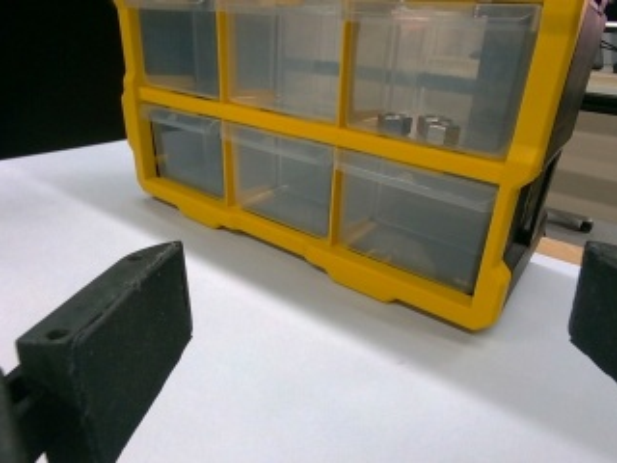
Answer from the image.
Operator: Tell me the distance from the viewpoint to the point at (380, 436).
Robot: 20.8cm
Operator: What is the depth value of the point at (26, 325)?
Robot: 28.2cm
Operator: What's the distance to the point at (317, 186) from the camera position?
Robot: 33.4cm
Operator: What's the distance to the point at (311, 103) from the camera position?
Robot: 31.0cm
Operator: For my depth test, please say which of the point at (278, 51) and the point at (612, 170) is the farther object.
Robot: The point at (612, 170)
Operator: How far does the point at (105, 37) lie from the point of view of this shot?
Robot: 82.2cm
